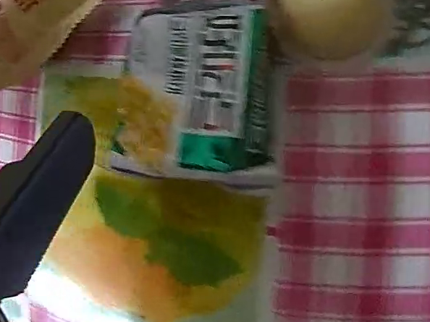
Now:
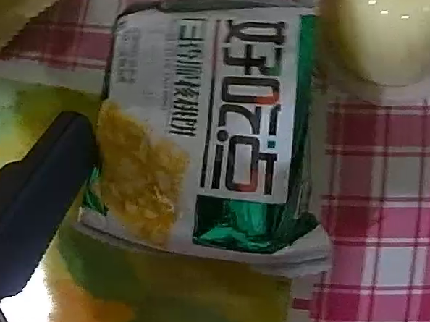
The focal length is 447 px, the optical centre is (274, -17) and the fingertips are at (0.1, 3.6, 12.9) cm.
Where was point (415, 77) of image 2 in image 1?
[348, 51]
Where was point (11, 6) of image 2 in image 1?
[60, 19]
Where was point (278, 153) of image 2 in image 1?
[236, 102]
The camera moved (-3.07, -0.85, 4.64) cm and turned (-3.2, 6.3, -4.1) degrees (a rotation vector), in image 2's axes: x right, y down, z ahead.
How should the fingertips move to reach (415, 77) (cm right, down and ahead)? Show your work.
In image 1: (348, 51)
Lens distortion: noticeable, but triangulation still works here
Without the rotation = (348, 51) rotated by (3.2, -6.3, 4.1) degrees = (294, 28)
Parallax in x = 294 - 415 = -121 px
Pixels from centre = 294 - 274 = 20 px
Depth = (focal length * move right - pixels from centre * move ahead) / parallax = (447 * (-3.07) - 20 * 4.64) / (-121) = (-1372.29 - 92.8) / (-121) = -1465.09 / (-121) = 12.1 cm
Right of the camera ≈ 4.0 cm
Down from the camera ≈ 2.7 cm
Offset = (right, down, depth) - fingertips = (4.0, 2.7, 12.1) - (0.1, 3.6, 12.9) = (3.9, -0.9, -0.8) cm
Between the fingers? maybe
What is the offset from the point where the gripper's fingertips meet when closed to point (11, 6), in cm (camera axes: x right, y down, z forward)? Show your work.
In image 1: (60, 19)
Lens distortion: noticeable, but triangulation still works here
Without the rotation = (60, 19) rotated by (3.2, -6.3, 4.1) degrees = (-5, -23)
Parallax in y = -23 - 6 = -29 px
Pixels from centre = -23 - (-17) = -6 px
Depth = (focal length * move down - pixels from centre * move ahead) / parallax = (447 * (-0.85) - (-6) * 4.64) / (-29) = (-379.95 - (-27.84)) / (-29) = -352.11 / (-29) = 12.1 cm
Right of the camera ≈ -8.1 cm
Down from the camera ≈ 0.7 cm
Offset = (right, down, depth) - fingertips = (-8.1, 0.7, 12.1) - (0.1, 3.6, 12.9) = (-8.2, -2.9, -0.8) cm
Between the fingers? no
